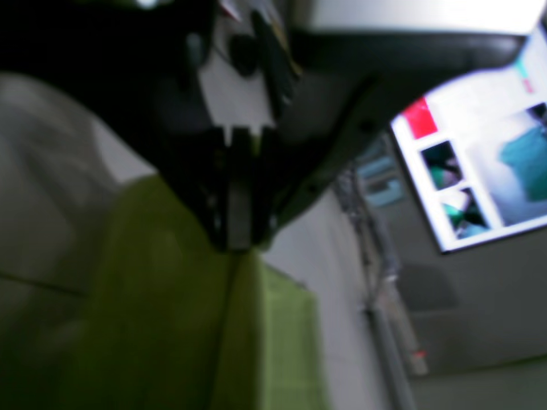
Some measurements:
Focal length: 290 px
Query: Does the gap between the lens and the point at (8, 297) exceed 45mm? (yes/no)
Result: Yes.
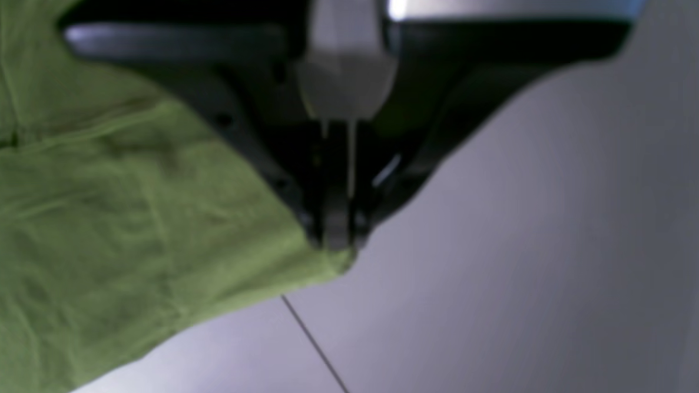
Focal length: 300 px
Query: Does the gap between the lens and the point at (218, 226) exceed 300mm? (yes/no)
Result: No.
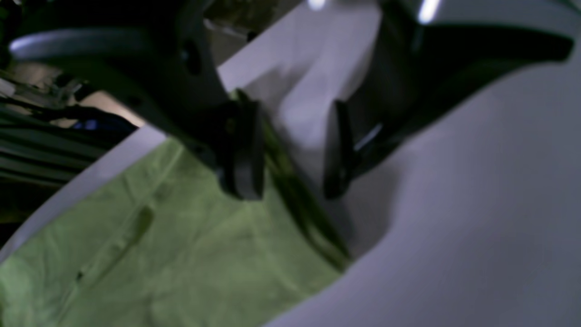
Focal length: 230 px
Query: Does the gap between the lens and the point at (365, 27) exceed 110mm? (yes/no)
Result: Yes.
